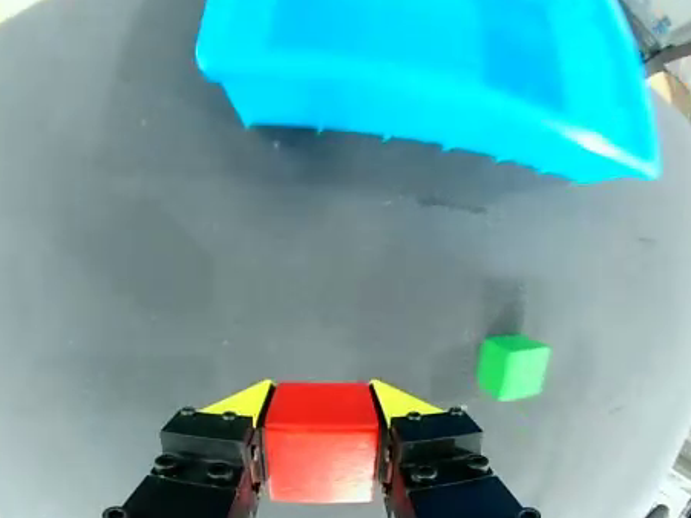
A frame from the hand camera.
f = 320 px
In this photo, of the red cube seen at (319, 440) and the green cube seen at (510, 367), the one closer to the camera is the red cube.
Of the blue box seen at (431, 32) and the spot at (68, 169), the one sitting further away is the blue box seen at (431, 32).
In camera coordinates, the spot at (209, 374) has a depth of 0.15 metres.
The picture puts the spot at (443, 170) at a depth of 0.17 metres.
